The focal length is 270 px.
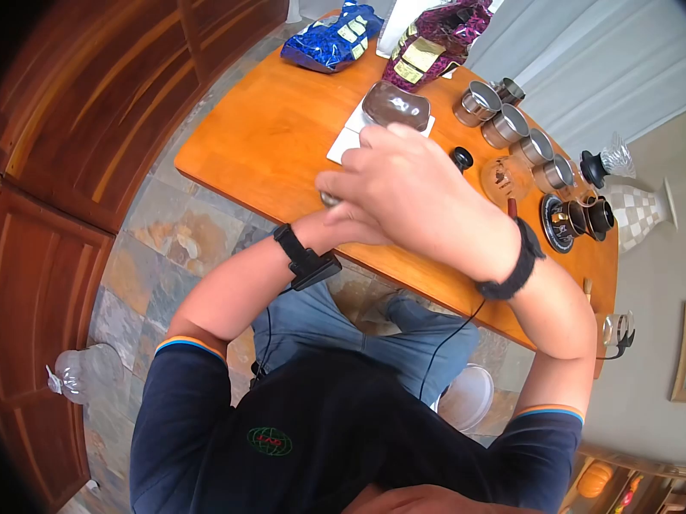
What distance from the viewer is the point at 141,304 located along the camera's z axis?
0.947 metres

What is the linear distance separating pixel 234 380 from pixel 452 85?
4.196ft

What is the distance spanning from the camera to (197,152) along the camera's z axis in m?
0.356

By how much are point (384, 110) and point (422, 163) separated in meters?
0.276

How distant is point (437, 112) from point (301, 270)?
0.435 m

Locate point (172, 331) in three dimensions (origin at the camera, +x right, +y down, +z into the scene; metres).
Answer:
(-0.203, 0.085, 0.256)

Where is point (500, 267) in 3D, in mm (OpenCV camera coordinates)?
(117, 7, 173)

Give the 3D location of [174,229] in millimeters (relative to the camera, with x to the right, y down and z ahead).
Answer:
(-775, -128, 1025)

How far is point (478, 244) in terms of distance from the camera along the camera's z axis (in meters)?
0.172

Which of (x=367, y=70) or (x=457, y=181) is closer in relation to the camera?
(x=457, y=181)

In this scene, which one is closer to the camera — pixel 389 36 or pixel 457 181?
pixel 457 181

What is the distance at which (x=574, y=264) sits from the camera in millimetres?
472

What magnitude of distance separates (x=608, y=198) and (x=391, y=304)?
4.491 ft

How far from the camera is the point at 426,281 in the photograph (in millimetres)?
390

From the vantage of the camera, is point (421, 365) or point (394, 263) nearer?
point (394, 263)

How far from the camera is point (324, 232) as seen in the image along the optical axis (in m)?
0.297

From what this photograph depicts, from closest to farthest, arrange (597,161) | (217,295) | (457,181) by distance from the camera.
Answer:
(457,181)
(217,295)
(597,161)

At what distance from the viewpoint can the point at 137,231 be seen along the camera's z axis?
98.6 cm

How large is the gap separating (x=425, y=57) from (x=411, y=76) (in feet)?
0.158

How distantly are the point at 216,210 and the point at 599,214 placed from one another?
142.6cm

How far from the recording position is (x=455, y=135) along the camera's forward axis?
460 mm

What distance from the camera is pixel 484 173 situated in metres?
0.428

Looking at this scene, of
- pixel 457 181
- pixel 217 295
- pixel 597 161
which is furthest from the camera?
pixel 597 161
